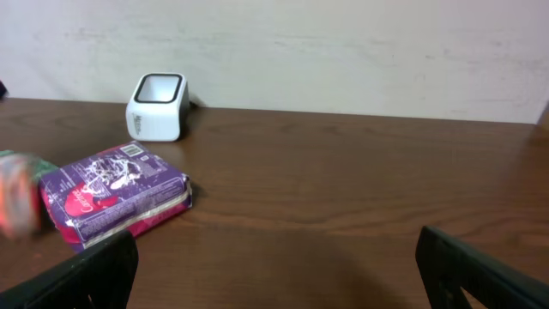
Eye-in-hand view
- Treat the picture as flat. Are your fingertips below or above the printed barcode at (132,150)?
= below
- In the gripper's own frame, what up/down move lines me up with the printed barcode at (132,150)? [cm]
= down by 7.1
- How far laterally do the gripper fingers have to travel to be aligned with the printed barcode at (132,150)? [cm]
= left by 17.8
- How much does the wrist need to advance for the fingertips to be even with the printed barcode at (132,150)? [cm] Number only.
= 24.7
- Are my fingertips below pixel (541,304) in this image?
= no
